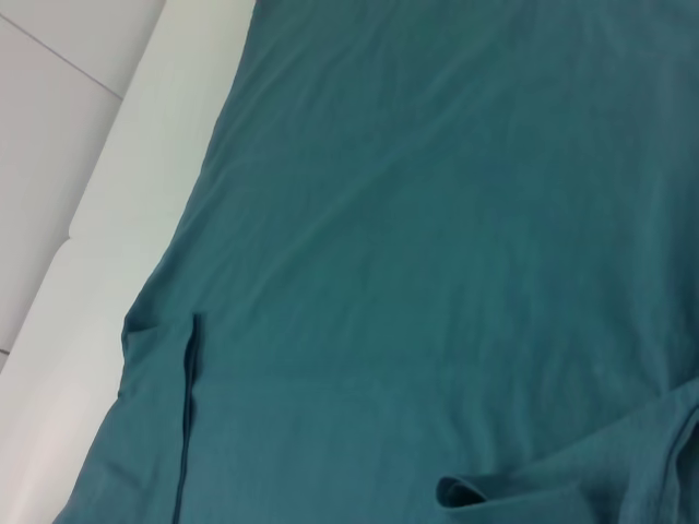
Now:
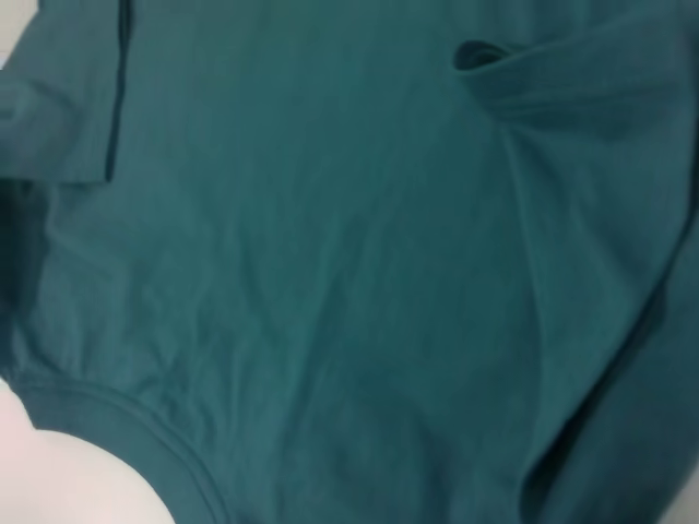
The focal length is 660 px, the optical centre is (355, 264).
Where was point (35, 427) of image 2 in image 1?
out of view
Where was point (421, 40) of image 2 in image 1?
[422, 451]
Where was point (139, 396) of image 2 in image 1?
out of view
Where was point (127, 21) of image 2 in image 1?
[192, 410]
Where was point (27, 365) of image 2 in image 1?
out of view
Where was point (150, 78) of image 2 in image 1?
[210, 462]
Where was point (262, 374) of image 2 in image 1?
out of view
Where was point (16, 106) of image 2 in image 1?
[97, 484]
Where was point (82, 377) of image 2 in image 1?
out of view
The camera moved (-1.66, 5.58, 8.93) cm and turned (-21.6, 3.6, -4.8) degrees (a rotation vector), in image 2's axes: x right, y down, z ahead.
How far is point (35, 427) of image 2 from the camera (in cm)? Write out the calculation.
Same point in image 1: out of view, so can't triangulate
Depth ≈ 36.9 cm
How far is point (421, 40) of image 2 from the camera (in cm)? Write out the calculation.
Same point in image 1: (422, 451)
Lens distortion: small
Corrected for the turn = (422, 451) rotated by (21.6, -3.6, 4.8) degrees = (373, 200)
Disparity in y = 200 - 40 = 160 px
Pixels from centre = 200 - 264 = -64 px
Depth = (focal length × move down - pixels from centre × move ahead) / disparity = (660 × 5.58 - (-64) × 8.93) / 160 = (3682.8 - (-571.52)) / 160 = 4254.32 / 160 = 26.6 cm
